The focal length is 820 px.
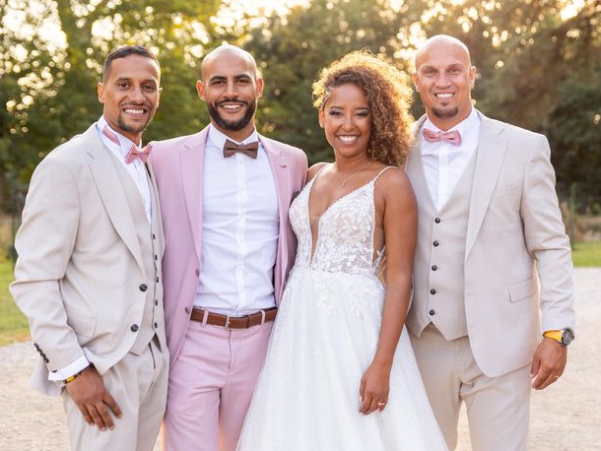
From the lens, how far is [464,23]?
18.3 meters

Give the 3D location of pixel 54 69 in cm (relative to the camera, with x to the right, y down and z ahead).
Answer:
(-798, -507, 2651)

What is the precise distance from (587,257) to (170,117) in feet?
45.3

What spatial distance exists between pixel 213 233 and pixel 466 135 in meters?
1.39

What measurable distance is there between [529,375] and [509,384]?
0.15m

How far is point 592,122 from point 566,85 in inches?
103

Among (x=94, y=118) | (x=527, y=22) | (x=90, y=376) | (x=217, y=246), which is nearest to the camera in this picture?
(x=90, y=376)

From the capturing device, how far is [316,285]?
3.99m

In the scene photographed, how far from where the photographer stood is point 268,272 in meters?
4.26

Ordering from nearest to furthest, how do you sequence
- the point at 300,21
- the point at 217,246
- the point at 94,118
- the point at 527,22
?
the point at 217,246, the point at 527,22, the point at 94,118, the point at 300,21

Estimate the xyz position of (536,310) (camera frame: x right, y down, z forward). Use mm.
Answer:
(1196, 432, 4144)

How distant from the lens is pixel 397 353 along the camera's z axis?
3.88 meters

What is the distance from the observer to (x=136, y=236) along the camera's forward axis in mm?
3698

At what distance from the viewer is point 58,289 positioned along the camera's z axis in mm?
3560

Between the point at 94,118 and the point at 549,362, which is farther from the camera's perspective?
the point at 94,118

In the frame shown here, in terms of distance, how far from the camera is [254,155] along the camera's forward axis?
4.38 metres

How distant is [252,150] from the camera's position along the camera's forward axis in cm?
439

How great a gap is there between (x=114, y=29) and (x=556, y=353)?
80.8 ft

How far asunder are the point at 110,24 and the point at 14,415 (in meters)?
21.5

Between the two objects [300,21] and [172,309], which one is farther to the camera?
[300,21]

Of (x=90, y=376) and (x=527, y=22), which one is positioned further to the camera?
(x=527, y=22)

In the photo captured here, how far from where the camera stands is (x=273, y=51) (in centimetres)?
3689

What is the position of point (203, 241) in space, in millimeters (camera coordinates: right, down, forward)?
(-499, 84, 4197)
